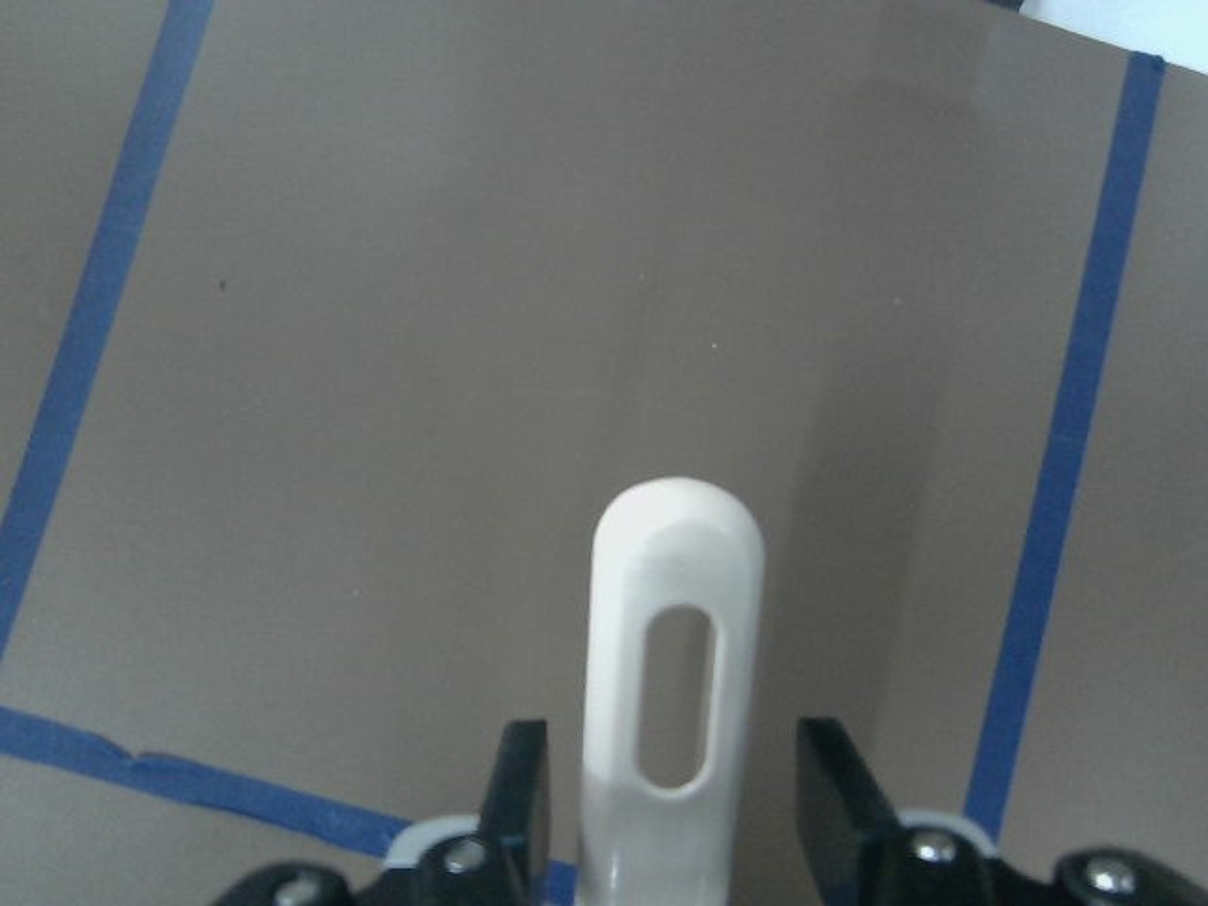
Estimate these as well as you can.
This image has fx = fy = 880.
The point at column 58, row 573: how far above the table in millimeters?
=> It's 0 mm up.
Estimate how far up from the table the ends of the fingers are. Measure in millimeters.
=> The tips are 46 mm up.
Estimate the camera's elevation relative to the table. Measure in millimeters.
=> The camera is at 210 mm.
